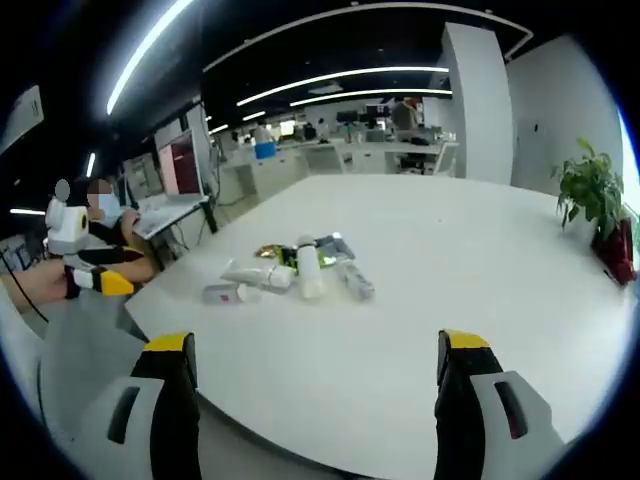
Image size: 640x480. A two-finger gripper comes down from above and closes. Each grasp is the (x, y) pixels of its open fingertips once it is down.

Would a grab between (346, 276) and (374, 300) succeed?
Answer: No

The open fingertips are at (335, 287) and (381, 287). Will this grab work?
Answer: Yes

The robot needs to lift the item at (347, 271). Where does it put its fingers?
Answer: [[347, 300], [366, 272]]

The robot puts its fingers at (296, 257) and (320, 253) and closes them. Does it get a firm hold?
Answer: No

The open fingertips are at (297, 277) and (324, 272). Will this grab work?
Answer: Yes

